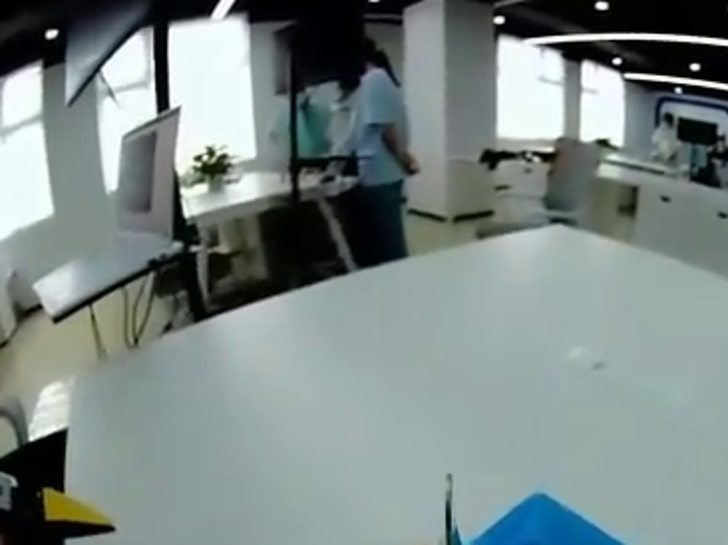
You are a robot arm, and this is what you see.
camera depth of the point at (683,96)	399 cm
distance from camera to the point at (259,100)	401 cm
more distant: the point at (297,436) or the point at (430,176)	the point at (430,176)
measured depth of the point at (442,243)	340 cm
